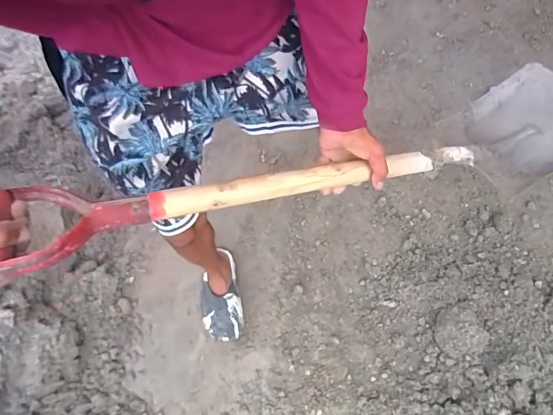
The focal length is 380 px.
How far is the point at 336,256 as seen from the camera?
1.217 metres

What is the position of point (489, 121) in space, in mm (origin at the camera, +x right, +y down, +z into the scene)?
(453, -182, 779)

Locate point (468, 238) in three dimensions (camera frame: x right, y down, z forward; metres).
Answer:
(0.613, 0.100, 1.173)

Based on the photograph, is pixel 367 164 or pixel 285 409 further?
pixel 285 409

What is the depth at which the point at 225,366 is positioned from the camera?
1.117m

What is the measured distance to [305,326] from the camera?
3.740ft

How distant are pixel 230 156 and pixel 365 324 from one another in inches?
27.46

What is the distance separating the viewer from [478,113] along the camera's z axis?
2.627 ft

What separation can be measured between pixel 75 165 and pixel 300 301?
833 mm

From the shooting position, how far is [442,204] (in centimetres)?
122.8

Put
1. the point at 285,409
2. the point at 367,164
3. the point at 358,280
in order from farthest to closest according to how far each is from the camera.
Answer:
the point at 358,280 → the point at 285,409 → the point at 367,164

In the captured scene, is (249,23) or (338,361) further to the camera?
(338,361)

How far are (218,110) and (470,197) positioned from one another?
0.992 m

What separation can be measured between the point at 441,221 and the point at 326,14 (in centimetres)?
95.2

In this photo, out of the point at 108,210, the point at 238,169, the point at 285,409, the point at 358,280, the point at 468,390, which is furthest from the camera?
the point at 238,169

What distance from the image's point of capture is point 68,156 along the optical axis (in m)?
1.291

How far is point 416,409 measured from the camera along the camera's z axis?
1.003 metres

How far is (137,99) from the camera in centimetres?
54.6

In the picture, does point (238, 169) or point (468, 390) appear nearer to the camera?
point (468, 390)

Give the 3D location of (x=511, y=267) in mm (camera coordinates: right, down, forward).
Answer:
(720, 183, 1120)

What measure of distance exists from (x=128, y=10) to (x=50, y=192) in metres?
0.227

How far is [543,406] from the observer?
0.953 m

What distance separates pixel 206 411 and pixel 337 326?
43.1cm
